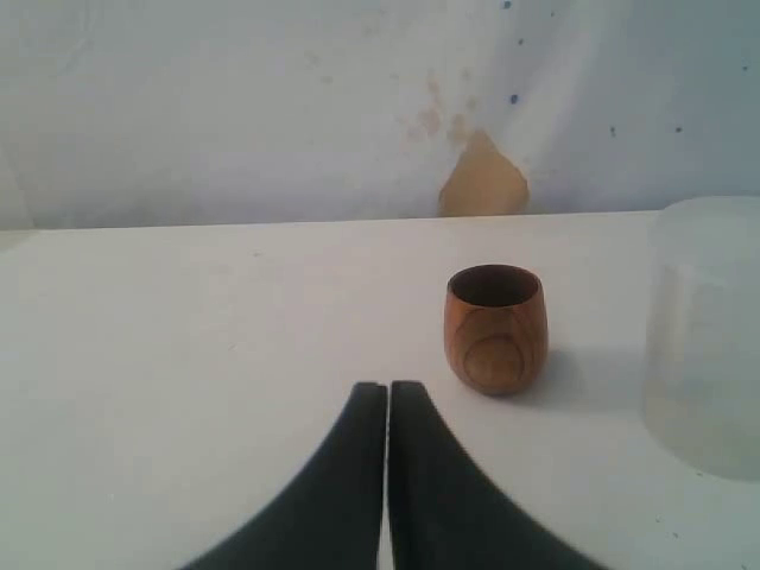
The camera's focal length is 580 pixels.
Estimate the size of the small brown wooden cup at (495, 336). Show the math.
Physical size ≈ 9.6 cm
Edge pixels: (495, 265), (495, 394)
Size in pixels = 394 - 265 = 129 px
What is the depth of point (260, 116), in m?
0.76
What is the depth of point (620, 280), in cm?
56.4
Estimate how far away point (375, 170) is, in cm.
77.0
